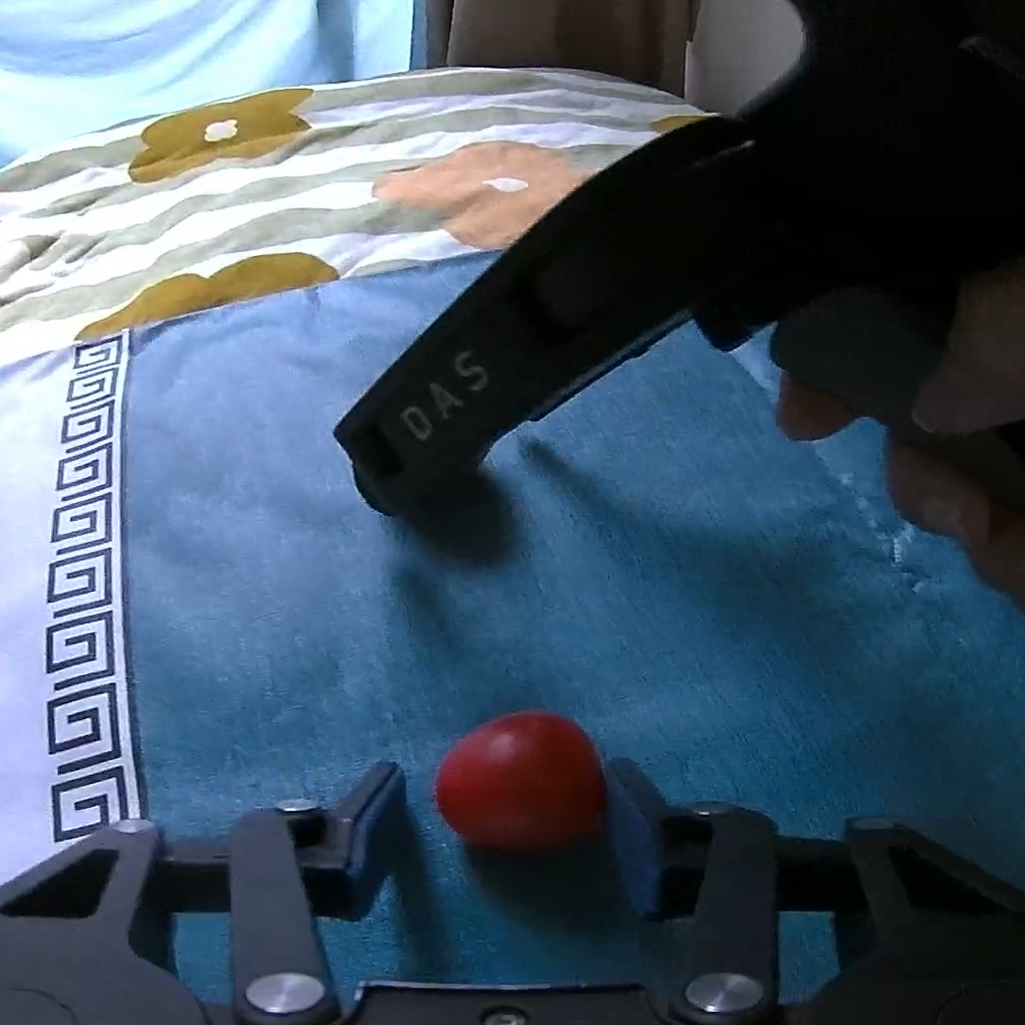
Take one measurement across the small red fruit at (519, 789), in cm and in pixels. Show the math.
Real span ≈ 2.7 cm
Endpoints: (501, 716), (534, 850)
Span in pixels = sqrt((534 - 501)^2 + (850 - 716)^2) = 138 px
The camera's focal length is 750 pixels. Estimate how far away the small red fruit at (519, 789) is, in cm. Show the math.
Depth = focal length * real span / span in pixels = 750 * 2.7 / 138 = 14.7 cm
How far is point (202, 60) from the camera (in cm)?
103.4
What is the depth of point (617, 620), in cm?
19.7
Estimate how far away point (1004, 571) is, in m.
0.115
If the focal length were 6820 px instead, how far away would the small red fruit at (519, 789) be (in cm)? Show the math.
Depth = focal length * real span / span in pixels = 6820 * 2.7 / 138 = 133.4 cm
